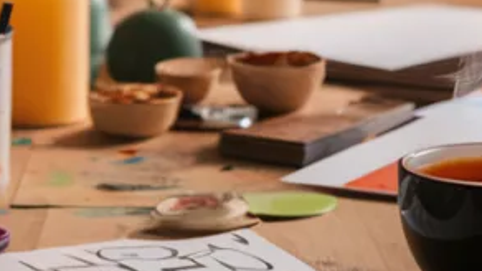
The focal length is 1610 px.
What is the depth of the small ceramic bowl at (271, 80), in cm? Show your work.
Endpoints: (229, 70), (325, 70)
True size ≈ 7.3 cm
Size in pixels = 325 − 229 = 96 px
Distance from the camera = focal length × true size / size in pixels = 1610 × 7.3 / 96 = 122.4 cm
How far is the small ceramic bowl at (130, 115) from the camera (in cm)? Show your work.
Endpoints: (89, 110), (179, 113)
True size ≈ 6.6 cm
Size in pixels = √((179 − 89)² + (113 − 110)²) = 90 px
Distance from the camera = focal length × true size / size in pixels = 1610 × 6.6 / 90 = 118.1 cm
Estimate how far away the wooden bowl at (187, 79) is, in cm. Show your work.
Endpoints: (155, 74), (221, 74)
True size ≈ 5.2 cm
Size in pixels = 221 − 155 = 66 px
Distance from the camera = focal length × true size / size in pixels = 1610 × 5.2 / 66 = 126.8 cm
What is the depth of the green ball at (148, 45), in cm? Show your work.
Endpoints: (106, 48), (203, 48)
True size ≈ 8.1 cm
Size in pixels = 203 − 106 = 97 px
Distance from the camera = focal length × true size / size in pixels = 1610 × 8.1 / 97 = 134.4 cm
